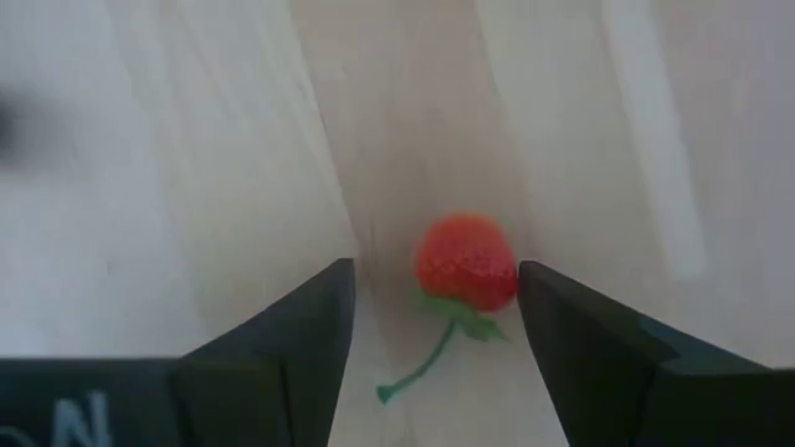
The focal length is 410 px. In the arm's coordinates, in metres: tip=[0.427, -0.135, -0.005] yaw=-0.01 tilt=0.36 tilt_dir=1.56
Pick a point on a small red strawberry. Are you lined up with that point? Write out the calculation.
Small red strawberry: pixel (466, 262)
Where the gripper would land: (434, 292)
Error right in the image ~ 0.008 m
Error up in the image ~ 0.008 m
Image right, in the arm's axes = (cos(yaw), sin(yaw)) = (cos(-0.01), sin(-0.01)) = (1.000, -0.010)
Image up, in the arm's axes = (-sin(yaw), cos(yaw)) = (0.010, 1.000)
Move = error right * image right + error up * image up = 0.008 * (1.000, -0.010) + 0.008 * (0.010, 1.000) = (0.008, 0.008) m
New position = tip + move = (0.427, -0.135) + (0.008, 0.008) = (0.435, -0.127) m
Distance to move = sqrt(0.008**2 + 0.008**2) = 0.011 m
Lined up (within 0.02 m)? 0.011 < 0.02, so yes
